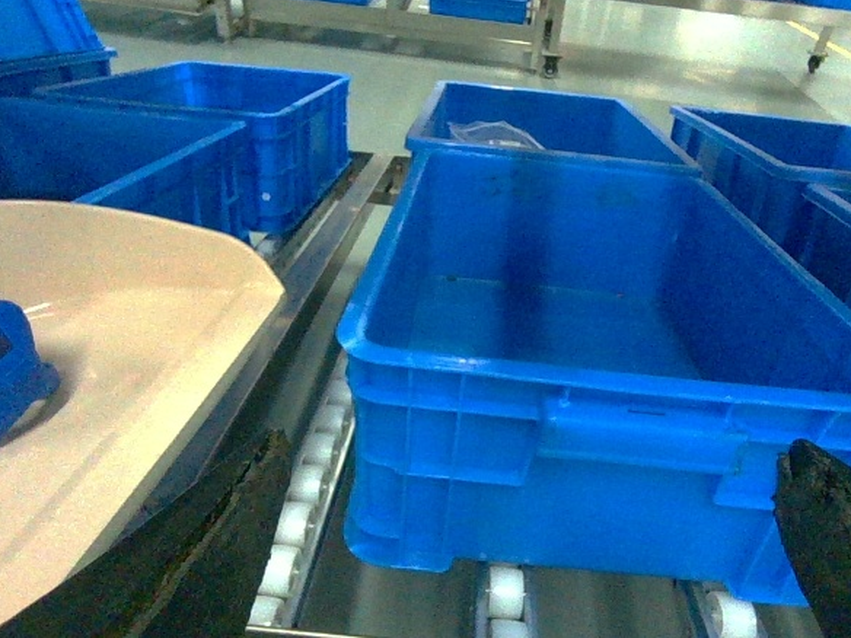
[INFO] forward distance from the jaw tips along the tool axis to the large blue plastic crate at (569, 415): 14.5 centimeters
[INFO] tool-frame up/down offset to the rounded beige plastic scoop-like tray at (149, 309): 8.1 centimeters down
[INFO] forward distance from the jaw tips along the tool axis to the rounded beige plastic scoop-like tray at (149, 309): 17.3 centimeters
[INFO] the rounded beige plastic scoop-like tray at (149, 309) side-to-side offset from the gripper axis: 17.3 centimeters to the left
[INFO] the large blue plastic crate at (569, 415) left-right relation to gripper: right
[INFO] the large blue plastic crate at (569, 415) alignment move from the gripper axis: 3.9 centimeters to the right / 12.3 centimeters down
